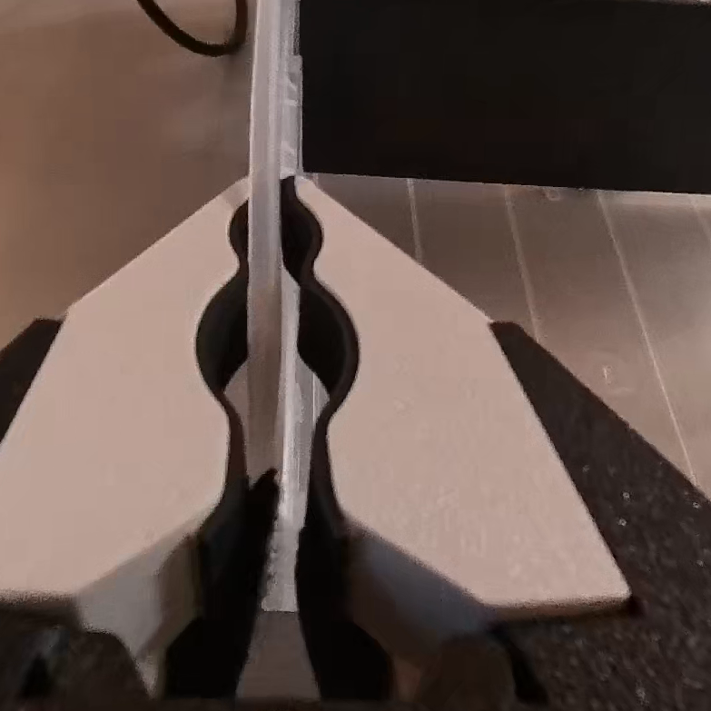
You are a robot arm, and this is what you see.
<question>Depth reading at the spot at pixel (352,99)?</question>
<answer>Roughly 0.216 metres.</answer>
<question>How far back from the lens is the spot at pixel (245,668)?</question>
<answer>Roughly 0.177 metres.</answer>
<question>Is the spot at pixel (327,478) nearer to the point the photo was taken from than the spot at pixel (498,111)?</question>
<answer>Yes.</answer>
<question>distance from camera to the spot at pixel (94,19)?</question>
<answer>Roughly 0.297 metres.</answer>
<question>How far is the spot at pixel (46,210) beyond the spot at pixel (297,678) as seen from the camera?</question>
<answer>Roughly 0.061 metres.</answer>
